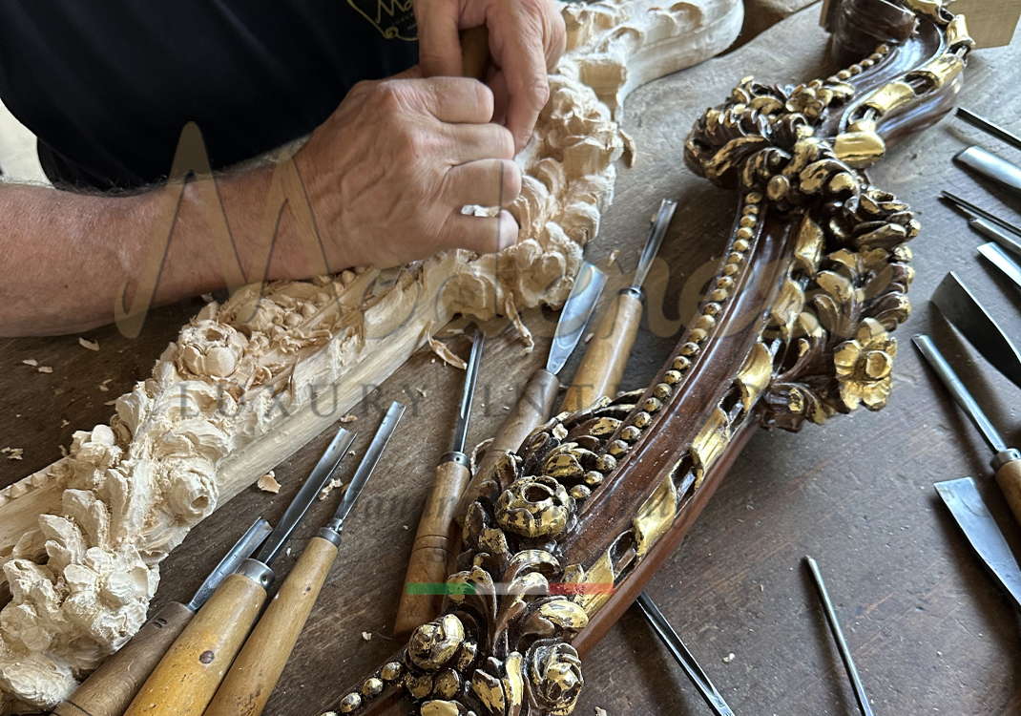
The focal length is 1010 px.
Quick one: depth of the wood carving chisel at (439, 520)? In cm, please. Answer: 53
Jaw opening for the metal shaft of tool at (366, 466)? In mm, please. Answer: 9
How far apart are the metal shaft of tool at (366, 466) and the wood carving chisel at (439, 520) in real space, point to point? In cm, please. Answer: 7
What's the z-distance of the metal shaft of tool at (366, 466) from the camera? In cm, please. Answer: 58
